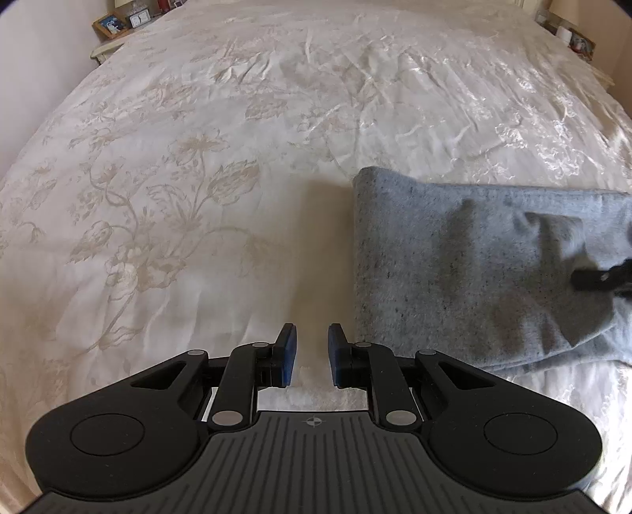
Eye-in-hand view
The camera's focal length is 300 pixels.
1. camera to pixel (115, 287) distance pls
Around 21.2 cm.
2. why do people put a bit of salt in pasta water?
it seasons the pasta as it cooks so it tastes better.
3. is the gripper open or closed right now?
it's open
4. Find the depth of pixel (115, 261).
22.2 cm, roughly.
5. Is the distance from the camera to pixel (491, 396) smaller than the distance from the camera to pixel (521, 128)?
Yes.
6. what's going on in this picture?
a black gripper is held over a bed with a shiny cream floral bedspread, where a folded grey piece of fabric lies on the right with a dark object at its edge.
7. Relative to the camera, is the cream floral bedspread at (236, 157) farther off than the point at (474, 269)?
Yes.
